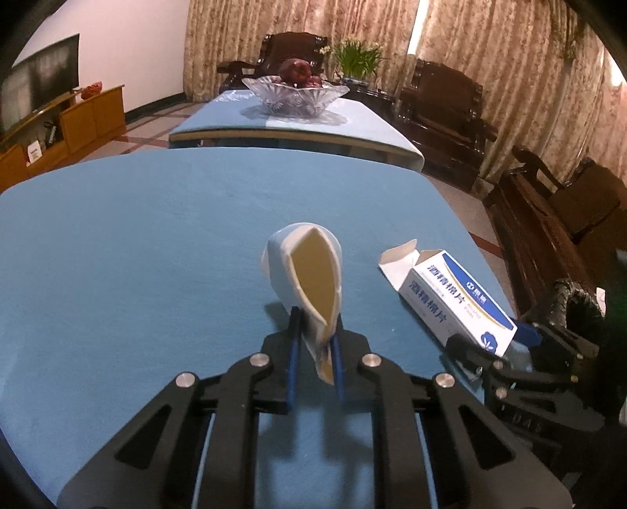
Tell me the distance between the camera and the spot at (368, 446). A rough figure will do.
108 millimetres
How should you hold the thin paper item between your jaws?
Gently, to avoid crushing it further
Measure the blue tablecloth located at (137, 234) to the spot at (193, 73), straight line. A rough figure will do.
3730 millimetres
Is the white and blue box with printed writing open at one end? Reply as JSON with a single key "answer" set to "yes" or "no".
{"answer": "yes"}
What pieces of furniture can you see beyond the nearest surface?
Armchairs, a sofa, a low table, a TV cabinet
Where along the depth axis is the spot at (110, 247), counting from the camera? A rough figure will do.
174 millimetres
